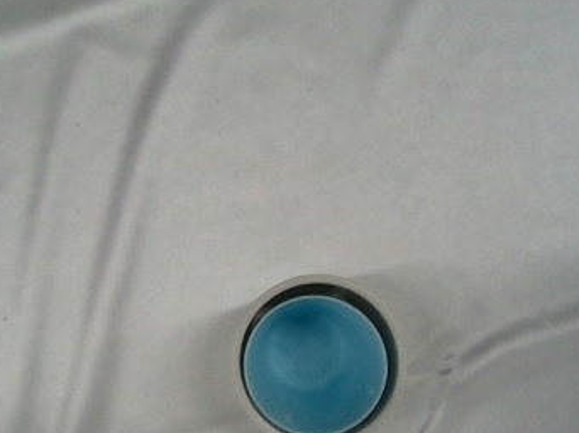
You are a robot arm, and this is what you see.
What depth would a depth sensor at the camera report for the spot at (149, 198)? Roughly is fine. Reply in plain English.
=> The spot at (149, 198) is at a depth of 443 mm.
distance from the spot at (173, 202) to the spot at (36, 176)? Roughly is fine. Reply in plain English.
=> Straight-line distance, the spot at (173, 202) to the spot at (36, 176): 98 mm.
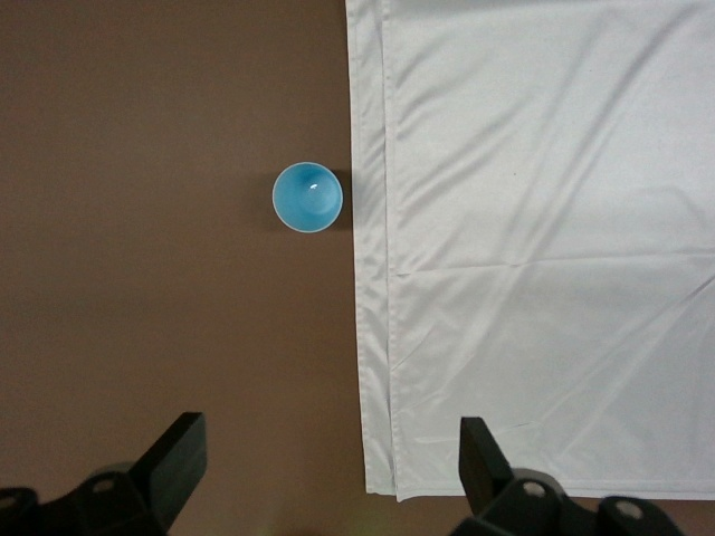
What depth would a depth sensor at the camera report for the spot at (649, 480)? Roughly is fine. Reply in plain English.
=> The spot at (649, 480) is at a depth of 622 mm.
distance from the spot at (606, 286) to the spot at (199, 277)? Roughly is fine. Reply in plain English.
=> Straight-line distance, the spot at (606, 286) to the spot at (199, 277): 538 mm.
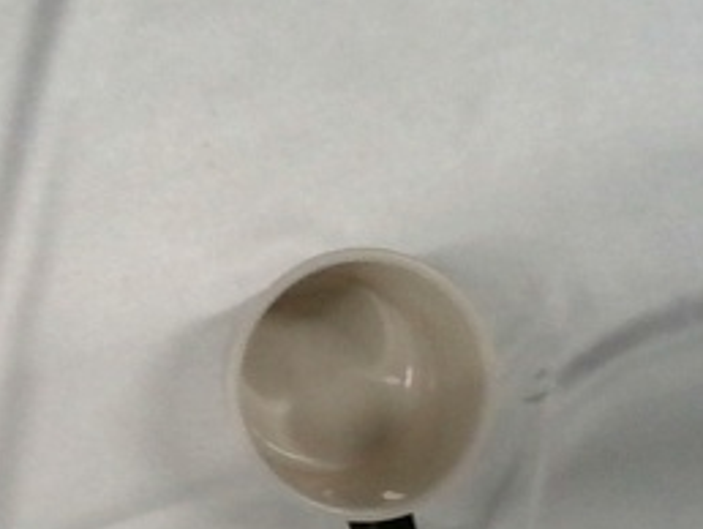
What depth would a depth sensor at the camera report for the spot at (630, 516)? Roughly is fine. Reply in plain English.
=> The spot at (630, 516) is at a depth of 479 mm.
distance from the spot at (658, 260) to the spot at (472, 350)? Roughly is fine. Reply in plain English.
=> Straight-line distance, the spot at (658, 260) to the spot at (472, 350): 136 mm.
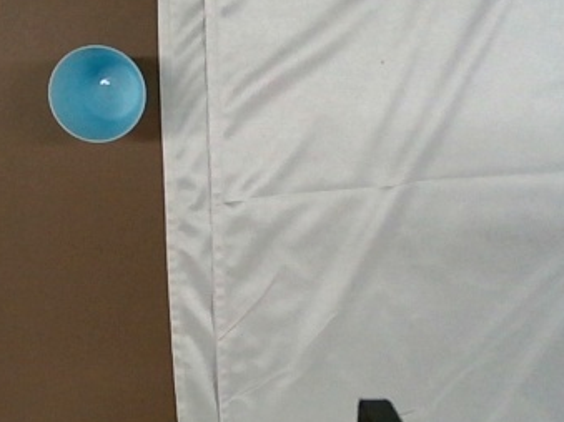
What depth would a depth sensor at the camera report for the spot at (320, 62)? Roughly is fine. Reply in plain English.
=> The spot at (320, 62) is at a depth of 588 mm.
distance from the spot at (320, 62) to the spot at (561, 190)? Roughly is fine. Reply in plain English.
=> Straight-line distance, the spot at (320, 62) to the spot at (561, 190): 261 mm.
